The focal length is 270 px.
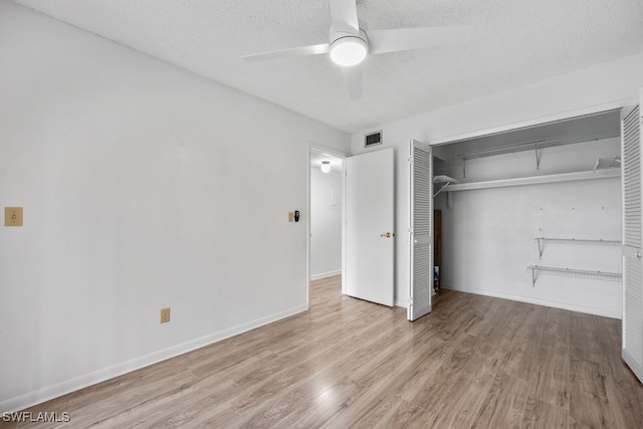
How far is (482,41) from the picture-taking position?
2061 mm

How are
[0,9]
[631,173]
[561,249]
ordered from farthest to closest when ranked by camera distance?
[561,249] > [631,173] > [0,9]

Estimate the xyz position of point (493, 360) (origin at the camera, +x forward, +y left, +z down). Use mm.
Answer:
(2287, -1465, 1238)

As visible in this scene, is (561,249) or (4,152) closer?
(4,152)

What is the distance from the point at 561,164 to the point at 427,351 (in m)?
3.23

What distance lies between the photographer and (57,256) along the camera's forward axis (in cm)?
183

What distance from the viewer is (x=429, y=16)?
182 cm

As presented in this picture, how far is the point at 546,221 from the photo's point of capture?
12.3 feet

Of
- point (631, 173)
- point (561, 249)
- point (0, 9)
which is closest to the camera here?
point (0, 9)

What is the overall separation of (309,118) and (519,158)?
3.16 metres

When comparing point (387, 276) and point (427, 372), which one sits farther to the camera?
point (387, 276)

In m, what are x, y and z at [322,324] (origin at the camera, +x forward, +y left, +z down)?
(3.08, -0.01, 1.25)

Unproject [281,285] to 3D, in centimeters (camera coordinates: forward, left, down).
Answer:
(324, 48, 86)

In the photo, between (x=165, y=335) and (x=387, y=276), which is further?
(x=387, y=276)

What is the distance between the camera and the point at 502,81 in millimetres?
2664

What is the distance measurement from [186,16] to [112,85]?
808 millimetres

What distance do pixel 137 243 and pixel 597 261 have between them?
510 cm

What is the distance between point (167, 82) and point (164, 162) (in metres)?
0.70

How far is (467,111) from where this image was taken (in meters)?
3.13

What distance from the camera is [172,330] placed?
7.75 feet

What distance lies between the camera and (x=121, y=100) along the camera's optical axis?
2096mm

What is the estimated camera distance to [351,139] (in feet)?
14.1

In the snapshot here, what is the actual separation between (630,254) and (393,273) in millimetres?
2190
